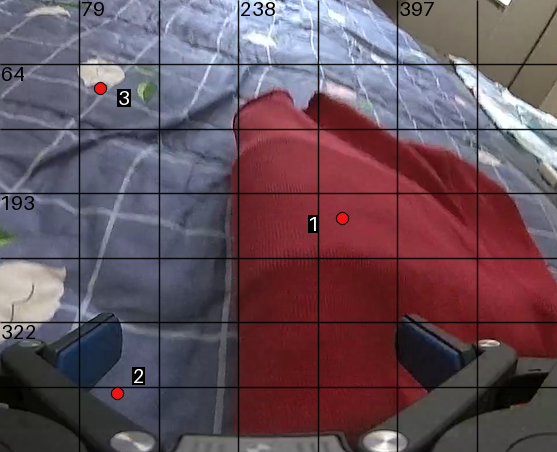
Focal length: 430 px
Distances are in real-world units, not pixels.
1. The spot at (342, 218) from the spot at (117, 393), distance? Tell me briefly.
About 116 millimetres.
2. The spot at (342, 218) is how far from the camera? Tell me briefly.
174 millimetres or so.
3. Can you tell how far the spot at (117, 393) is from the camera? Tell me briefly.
It's roughly 155 millimetres from the lens.
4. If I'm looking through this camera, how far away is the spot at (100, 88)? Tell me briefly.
310 millimetres or so.
